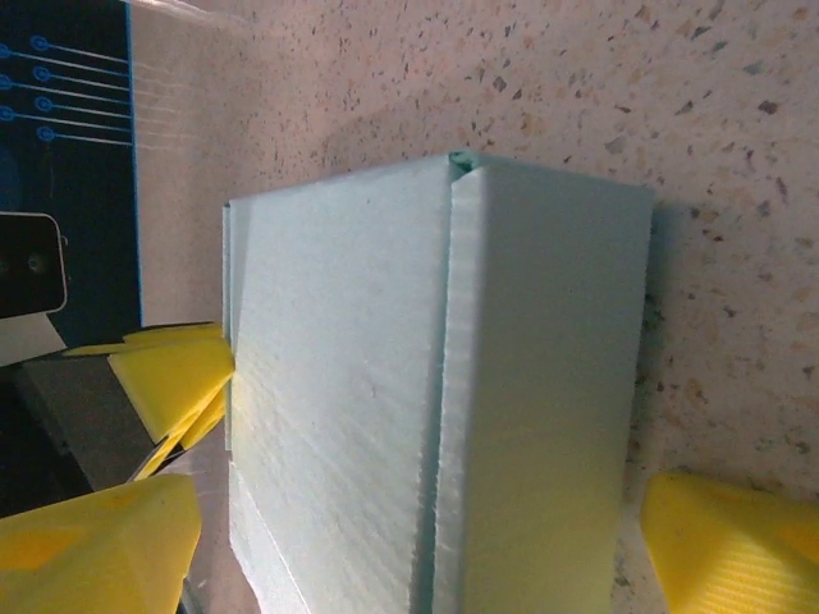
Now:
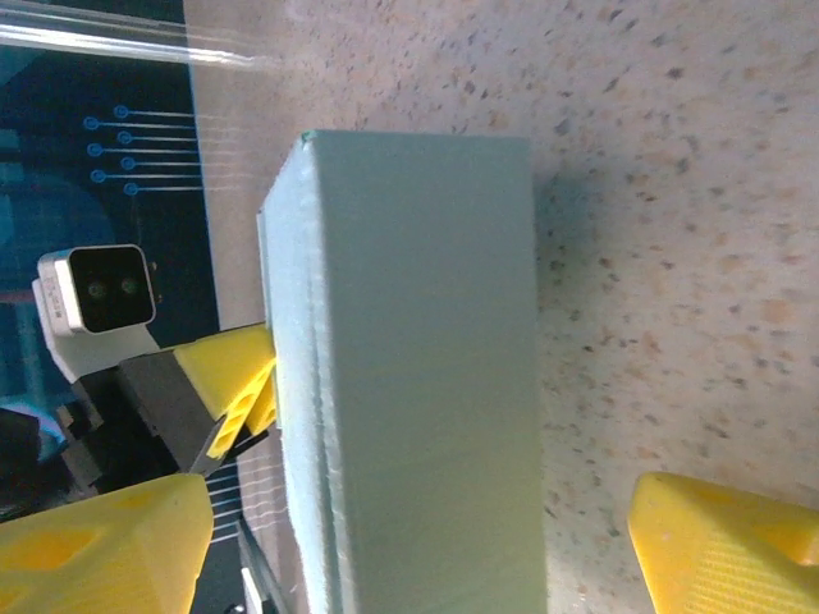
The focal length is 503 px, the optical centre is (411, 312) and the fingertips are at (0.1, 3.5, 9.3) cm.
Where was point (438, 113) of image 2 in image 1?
[454, 105]
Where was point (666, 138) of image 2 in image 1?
[747, 176]
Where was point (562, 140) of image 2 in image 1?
[613, 158]
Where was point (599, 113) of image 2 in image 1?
[665, 136]
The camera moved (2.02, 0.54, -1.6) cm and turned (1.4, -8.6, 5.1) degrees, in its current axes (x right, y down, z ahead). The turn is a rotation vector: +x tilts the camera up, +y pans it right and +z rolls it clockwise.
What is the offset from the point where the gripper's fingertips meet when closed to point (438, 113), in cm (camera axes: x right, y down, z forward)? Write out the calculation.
Match in image 1: (454, 105)
Lens distortion: small
With the camera's turn undone = (454, 105) rotated by (-1.4, 8.6, -5.1) degrees = (512, 109)
Parallax in x = 512 − 438 = 74 px
Pixels from centre = 512 − 411 = 101 px
Depth = (focal length × move right − pixels from centre × move ahead) ÷ parallax = (503 × 2.02 − 101 × (-1.6)) ÷ 74 = (1016.06 − (-161.6)) ÷ 74 = 1177.66 ÷ 74 = 15.9 cm
Right of the camera = (x − centre x) × depth ÷ focal length = (438 − 411) × 15.9 ÷ 503 = 0.9 cm
Down from the camera = (y − centre y) × depth ÷ focal length = (113 − 312) × 15.9 ÷ 503 = -6.3 cm
Offset = (right, down, depth) − fingertips = (0.9, -6.3, 15.9) − (0.1, 3.5, 9.3) = (0.8, -9.8, 6.6) cm
Between the fingers? no
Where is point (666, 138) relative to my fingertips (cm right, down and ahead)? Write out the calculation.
Match in image 1: (747, 176)
Lens distortion: small
With the camera's turn undone = (747, 176) rotated by (-1.4, 8.6, -5.1) degrees = (851, 137)
Parallax in x = 851 − 666 = 185 px
Pixels from centre = 851 − 411 = 440 px
Depth = (focal length × move right − pixels from centre × move ahead) ÷ parallax = (503 × 2.02 − 440 × (-1.6)) ÷ 185 = (1016.06 − (-704)) ÷ 185 = 1720.06 ÷ 185 = 9.3 cm
Right of the camera = (x − centre x) × depth ÷ focal length = (666 − 411) × 9.3 ÷ 503 = 4.7 cm
Down from the camera = (y − centre y) × depth ÷ focal length = (138 − 312) × 9.3 ÷ 503 = -3.2 cm
Offset = (right, down, depth) − fingertips = (4.7, -3.2, 9.3) − (0.1, 3.5, 9.3) = (4.6, -6.7, 0.0) cm
Between the fingers? no
